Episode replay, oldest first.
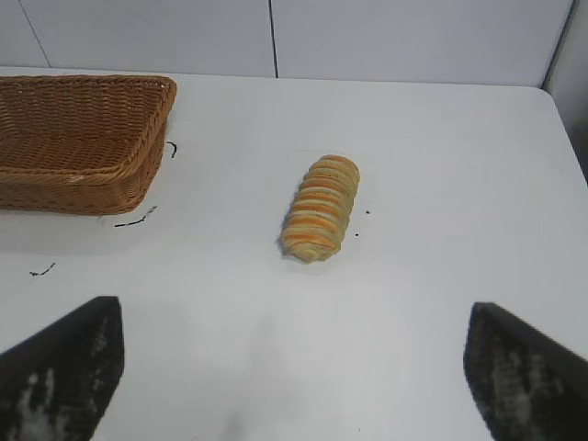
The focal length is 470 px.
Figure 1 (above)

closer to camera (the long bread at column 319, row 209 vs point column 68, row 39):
the long bread at column 319, row 209
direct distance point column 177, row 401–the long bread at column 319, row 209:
0.207 m
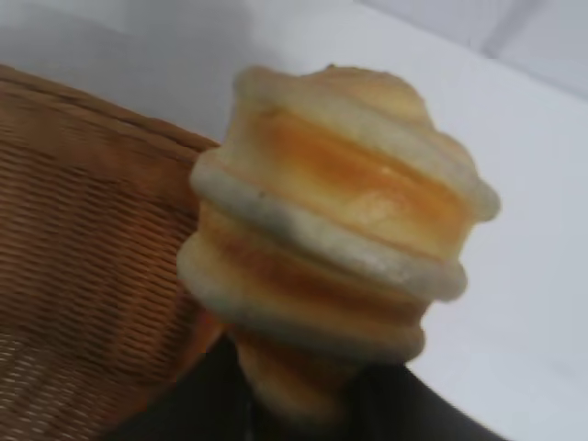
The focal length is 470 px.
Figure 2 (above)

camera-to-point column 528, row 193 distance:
0.363 m
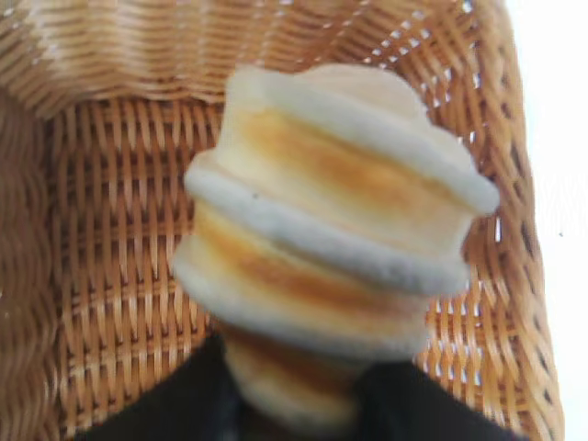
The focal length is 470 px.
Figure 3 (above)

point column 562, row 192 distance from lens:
0.261 m
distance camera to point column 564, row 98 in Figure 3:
0.259 m
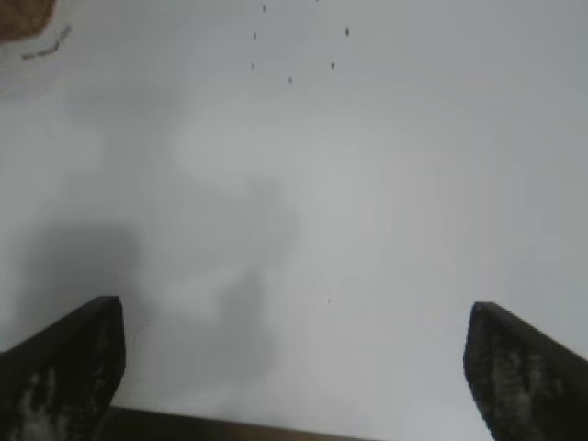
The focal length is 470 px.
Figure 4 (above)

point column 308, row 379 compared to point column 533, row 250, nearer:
point column 308, row 379
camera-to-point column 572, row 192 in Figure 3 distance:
0.264 m
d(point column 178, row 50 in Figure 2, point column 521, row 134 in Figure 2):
0.267 m
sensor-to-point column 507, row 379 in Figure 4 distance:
0.102 m
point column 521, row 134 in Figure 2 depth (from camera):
0.367 m
